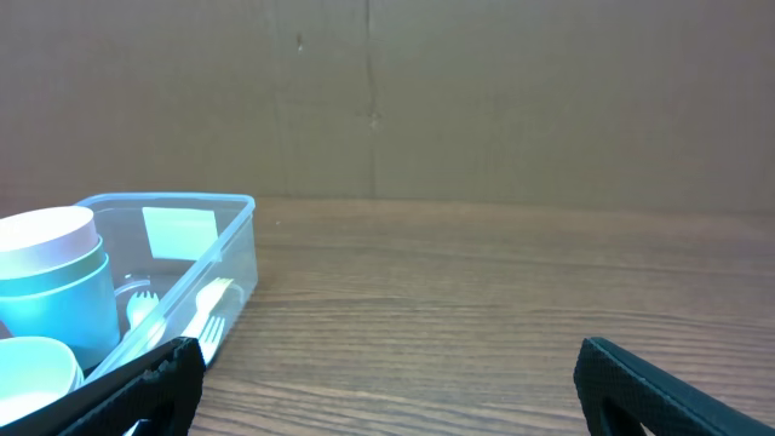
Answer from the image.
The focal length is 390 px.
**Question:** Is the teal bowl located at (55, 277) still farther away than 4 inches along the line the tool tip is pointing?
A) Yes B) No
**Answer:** A

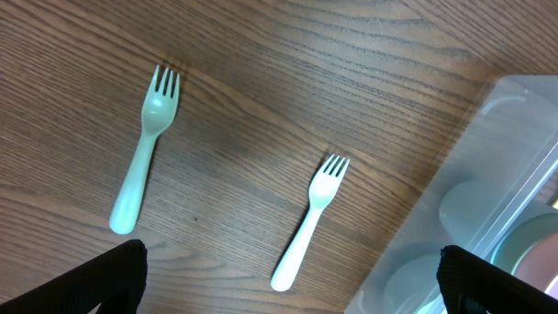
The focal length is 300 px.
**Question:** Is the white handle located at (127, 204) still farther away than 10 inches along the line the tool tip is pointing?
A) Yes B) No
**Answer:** B

